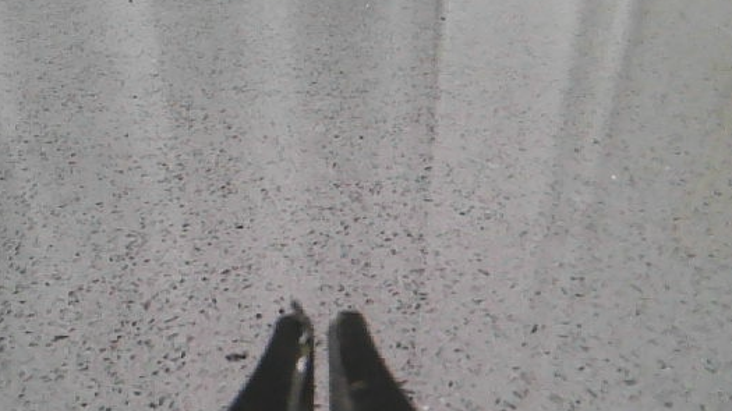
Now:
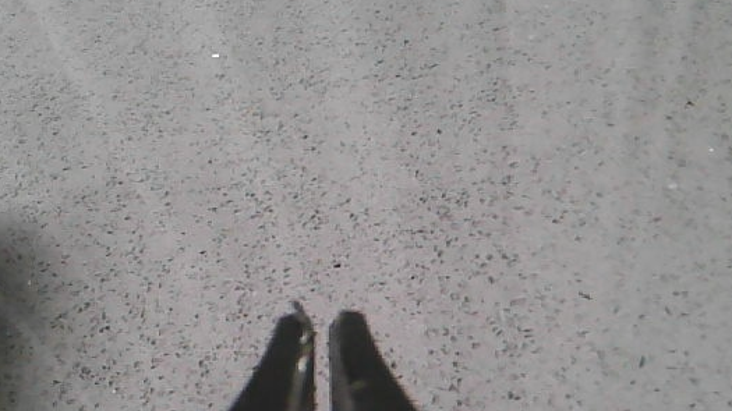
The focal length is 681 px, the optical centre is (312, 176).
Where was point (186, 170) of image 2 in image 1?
[99, 139]
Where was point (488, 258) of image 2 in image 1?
[393, 235]
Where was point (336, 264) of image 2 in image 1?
[239, 225]
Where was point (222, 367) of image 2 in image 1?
[94, 298]
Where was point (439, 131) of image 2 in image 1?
[362, 137]
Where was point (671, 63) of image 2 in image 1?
[581, 113]
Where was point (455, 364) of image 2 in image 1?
hidden
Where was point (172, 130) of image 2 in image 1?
[93, 108]
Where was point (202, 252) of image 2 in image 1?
[98, 204]
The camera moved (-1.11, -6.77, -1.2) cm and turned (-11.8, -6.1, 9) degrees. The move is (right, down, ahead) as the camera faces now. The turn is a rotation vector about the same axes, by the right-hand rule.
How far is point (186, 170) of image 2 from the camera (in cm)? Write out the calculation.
Same point in image 1: (99, 139)
Lens distortion: small
Without the rotation = (99, 139) rotated by (11.8, 6.1, -9) degrees = (157, 27)
Shift in y = 27 - 170 = -143 px
Pixels from centre = 27 - 176 = -149 px
Depth = (focal length * move down - pixels from centre * move ahead) / shift = (681 * (-6.77) - (-149) * (-1.2)) / (-143) = (-4610.37 - 178.8) / (-143) = -4789.17 / (-143) = 33.5 cm
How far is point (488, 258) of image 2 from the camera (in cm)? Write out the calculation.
Same point in image 1: (393, 235)
Lens distortion: small
Without the rotation = (393, 235) rotated by (11.8, 6.1, -9) degrees = (466, 75)
Shift in y = 75 - 258 = -183 px
Pixels from centre = 75 - 176 = -101 px
Depth = (focal length * move down - pixels from centre * move ahead) / shift = (681 * (-6.77) - (-101) * (-1.2)) / (-183) = (-4610.37 - 121.2) / (-183) = -4731.57 / (-183) = 25.9 cm
